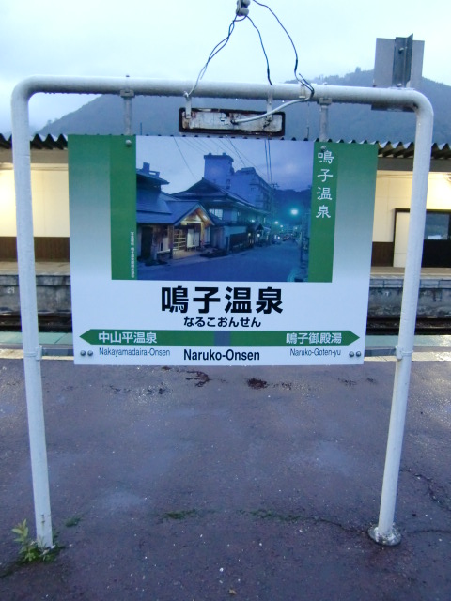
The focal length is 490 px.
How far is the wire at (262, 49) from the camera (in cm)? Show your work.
Endpoints: (249, 16), (272, 85)
Physical size ≈ 26.9 cm
Size in pixels = √((272 − 249)² + (85 − 16)²) = 73 px
Depth = focal length × physical size / size in pixels = 490 × 26.9 / 73 = 180.6 cm
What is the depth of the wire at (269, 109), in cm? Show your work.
Endpoints: (230, 121), (308, 99)
Physical size ≈ 30.2 cm
Size in pixels = √((308 − 230)² + (121 − 99)²) = 81 px
Depth = focal length × physical size / size in pixels = 490 × 30.2 / 81 = 182.7 cm
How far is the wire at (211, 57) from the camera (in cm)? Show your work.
Endpoints: (243, 15), (185, 97)
Physical size ≈ 37.2 cm
Size in pixels = √((243 − 185)² + (97 − 15)²) = 100 px
Depth = focal length × physical size / size in pixels = 490 × 37.2 / 100 = 182.3 cm
